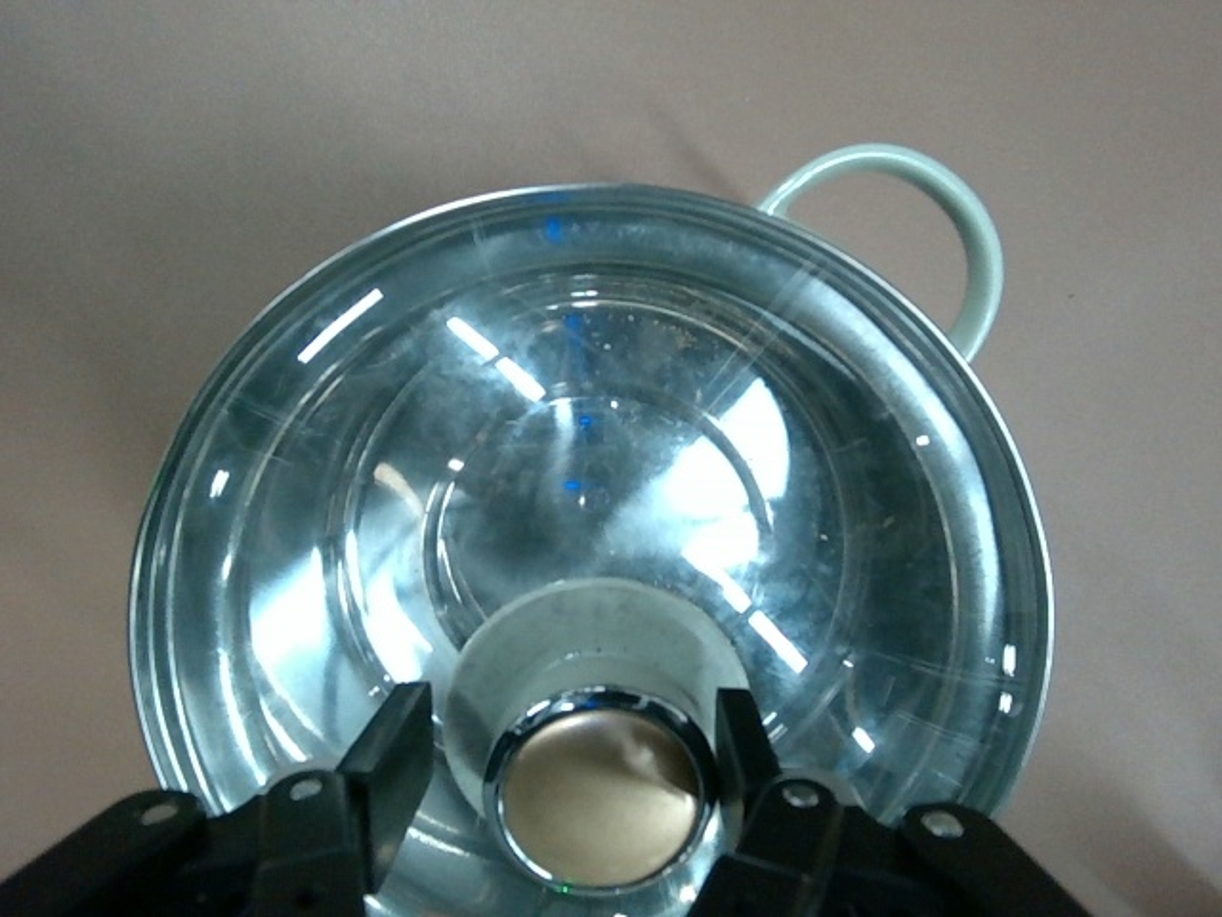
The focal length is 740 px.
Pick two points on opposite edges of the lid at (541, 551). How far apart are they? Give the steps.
Actual size ≈ 22.7 cm
Opposite edges: (138, 551), (1043, 551)
Size in the image = 1043 - 138 = 905 px
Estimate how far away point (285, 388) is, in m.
0.195
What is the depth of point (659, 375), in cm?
27.8
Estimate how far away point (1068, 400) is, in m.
0.323
